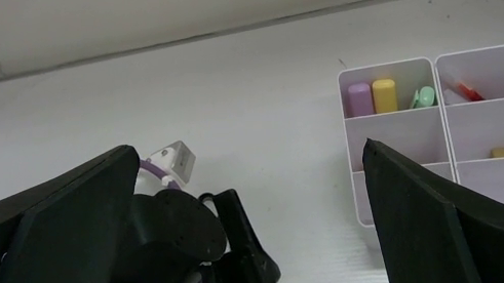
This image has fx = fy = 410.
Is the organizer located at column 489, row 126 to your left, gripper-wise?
no

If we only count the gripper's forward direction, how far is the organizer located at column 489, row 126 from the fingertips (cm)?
~16.0 centimeters

